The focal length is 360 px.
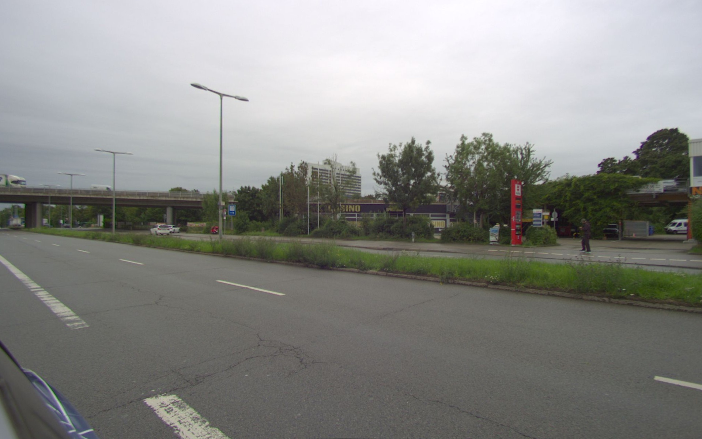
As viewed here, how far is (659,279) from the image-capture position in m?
6.13

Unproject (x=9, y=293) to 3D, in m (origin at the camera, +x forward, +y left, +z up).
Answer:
(7.45, 6.87, -1.50)

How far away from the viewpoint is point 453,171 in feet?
92.2

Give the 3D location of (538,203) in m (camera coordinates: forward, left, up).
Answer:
(26.14, -13.81, 1.05)

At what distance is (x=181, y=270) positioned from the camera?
1071 centimetres

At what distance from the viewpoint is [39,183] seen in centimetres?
6725

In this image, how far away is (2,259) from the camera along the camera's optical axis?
48.9 ft

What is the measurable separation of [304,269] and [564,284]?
657 cm

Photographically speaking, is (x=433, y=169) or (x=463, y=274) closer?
(x=463, y=274)

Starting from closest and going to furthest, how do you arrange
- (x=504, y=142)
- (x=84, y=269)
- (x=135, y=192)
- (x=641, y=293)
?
(x=641, y=293), (x=84, y=269), (x=504, y=142), (x=135, y=192)

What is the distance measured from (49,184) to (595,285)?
8640 cm

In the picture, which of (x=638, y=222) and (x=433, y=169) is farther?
(x=638, y=222)

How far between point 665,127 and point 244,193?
8841 cm

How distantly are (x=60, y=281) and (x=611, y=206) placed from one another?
42.0 m

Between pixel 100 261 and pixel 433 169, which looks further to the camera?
pixel 433 169

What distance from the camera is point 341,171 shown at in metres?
38.1

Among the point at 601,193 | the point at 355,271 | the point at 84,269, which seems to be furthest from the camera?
the point at 601,193

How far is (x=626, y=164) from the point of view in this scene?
7112 cm

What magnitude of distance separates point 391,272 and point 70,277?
27.9ft

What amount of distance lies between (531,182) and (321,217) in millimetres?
23080

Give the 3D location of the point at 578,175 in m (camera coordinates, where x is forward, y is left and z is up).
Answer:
(36.75, -23.48, 4.19)

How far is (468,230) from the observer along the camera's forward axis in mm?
26656

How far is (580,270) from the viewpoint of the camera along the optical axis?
7003mm
